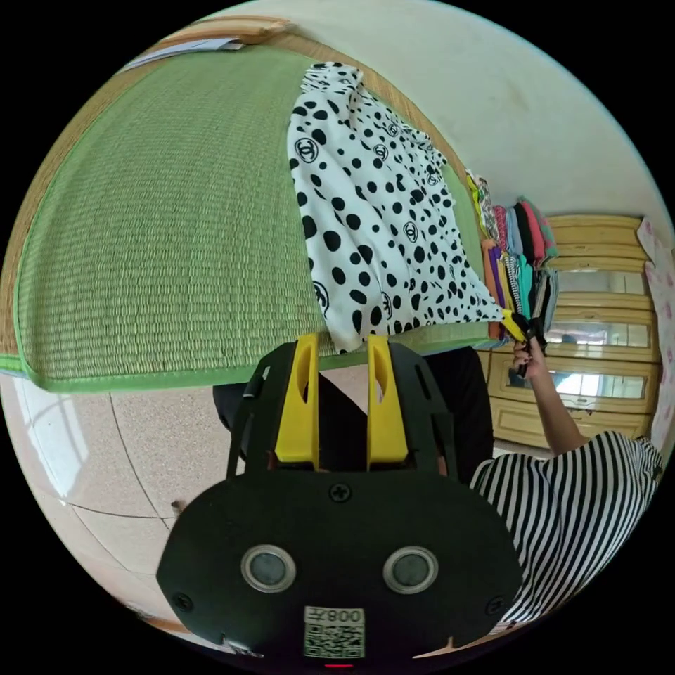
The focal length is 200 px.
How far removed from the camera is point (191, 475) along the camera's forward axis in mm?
646

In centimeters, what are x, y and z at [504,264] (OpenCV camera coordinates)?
(76.3, -36.8, 69.5)

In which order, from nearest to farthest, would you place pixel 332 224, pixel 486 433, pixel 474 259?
pixel 332 224 < pixel 486 433 < pixel 474 259

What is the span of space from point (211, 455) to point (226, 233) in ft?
3.185

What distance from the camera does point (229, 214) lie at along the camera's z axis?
0.169m

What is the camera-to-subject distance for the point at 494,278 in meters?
0.730

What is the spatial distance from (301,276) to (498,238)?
54.70 inches

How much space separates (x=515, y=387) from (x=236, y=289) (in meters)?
2.383

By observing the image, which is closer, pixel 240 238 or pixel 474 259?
pixel 240 238

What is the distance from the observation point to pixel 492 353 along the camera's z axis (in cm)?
172.5

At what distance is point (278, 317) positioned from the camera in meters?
0.209

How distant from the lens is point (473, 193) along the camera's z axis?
2.532ft

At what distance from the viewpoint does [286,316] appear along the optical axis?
0.705 ft

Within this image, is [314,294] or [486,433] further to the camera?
[486,433]

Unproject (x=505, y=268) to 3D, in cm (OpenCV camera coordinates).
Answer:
(76.5, -35.0, 69.1)

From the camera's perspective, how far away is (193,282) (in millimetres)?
154

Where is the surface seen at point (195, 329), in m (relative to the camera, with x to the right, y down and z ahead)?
(-0.141, -0.013, 0.158)

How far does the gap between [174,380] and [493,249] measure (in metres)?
1.159

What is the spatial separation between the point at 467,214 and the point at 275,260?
94.0 centimetres

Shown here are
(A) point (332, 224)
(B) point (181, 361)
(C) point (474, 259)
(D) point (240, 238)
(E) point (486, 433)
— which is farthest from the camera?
(C) point (474, 259)

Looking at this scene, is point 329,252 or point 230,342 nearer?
point 230,342

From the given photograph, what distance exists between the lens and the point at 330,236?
23.4 cm

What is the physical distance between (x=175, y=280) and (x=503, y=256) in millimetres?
1153
